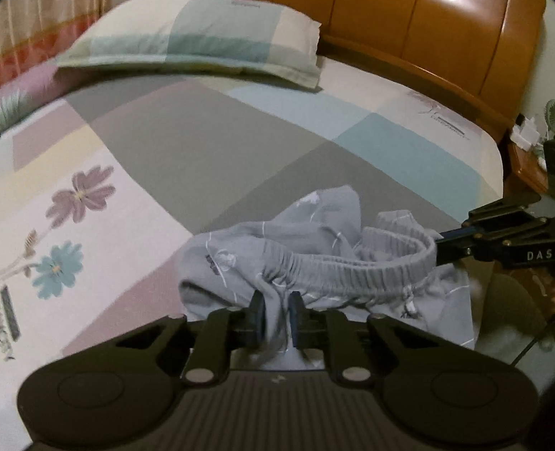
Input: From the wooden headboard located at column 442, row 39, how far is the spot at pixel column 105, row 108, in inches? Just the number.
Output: 33.8
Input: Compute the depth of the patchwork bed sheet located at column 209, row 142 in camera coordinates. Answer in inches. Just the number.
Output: 13.5
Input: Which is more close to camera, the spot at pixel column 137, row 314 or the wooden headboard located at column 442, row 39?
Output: spot at pixel column 137, row 314
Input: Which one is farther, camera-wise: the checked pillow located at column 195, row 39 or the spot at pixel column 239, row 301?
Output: checked pillow located at column 195, row 39
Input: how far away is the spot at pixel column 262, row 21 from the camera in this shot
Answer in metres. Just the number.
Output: 0.455
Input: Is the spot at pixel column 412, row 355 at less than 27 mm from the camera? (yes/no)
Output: no
